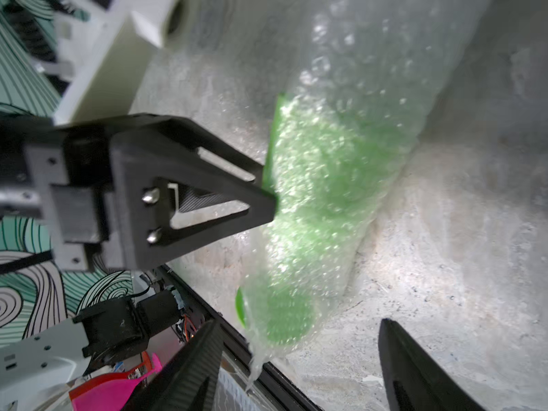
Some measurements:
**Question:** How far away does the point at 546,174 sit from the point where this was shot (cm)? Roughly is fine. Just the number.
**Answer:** 11

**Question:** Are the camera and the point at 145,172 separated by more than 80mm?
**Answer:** yes

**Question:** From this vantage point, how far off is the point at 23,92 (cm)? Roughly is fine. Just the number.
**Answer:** 50

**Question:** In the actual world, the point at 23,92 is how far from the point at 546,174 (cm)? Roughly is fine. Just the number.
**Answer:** 77

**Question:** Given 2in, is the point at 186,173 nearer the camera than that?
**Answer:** no

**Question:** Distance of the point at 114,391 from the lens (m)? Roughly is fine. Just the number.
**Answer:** 0.62

